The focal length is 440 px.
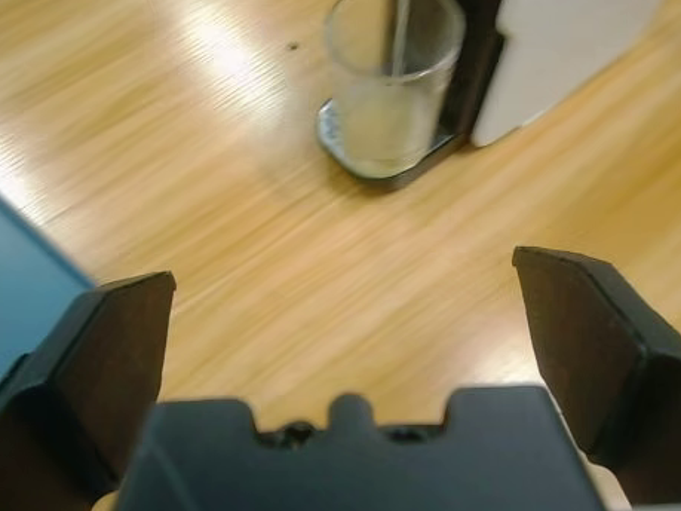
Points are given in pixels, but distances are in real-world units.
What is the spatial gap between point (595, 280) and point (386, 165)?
222mm

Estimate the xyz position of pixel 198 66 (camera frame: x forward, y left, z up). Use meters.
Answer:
(0.391, 0.120, 0.158)

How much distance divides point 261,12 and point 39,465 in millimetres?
426

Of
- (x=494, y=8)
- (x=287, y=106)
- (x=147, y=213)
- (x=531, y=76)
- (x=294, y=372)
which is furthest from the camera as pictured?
(x=287, y=106)

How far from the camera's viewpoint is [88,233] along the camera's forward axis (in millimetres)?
324

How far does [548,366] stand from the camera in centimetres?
10.2

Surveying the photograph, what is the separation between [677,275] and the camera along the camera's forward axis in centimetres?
29.8

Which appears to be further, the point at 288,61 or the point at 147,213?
the point at 288,61

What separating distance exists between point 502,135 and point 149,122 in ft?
0.91

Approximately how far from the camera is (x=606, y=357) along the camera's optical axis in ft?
0.26

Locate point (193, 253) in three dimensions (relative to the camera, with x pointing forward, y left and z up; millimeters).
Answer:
(315, 104, 1)

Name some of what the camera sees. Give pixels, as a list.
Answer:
- glass [395,76]

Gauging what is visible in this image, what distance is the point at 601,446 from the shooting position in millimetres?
81

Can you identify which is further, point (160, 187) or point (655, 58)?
point (655, 58)

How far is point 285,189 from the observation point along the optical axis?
336mm

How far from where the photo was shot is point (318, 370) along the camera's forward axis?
276mm

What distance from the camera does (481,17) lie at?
0.25 meters

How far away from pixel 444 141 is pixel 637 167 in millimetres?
150
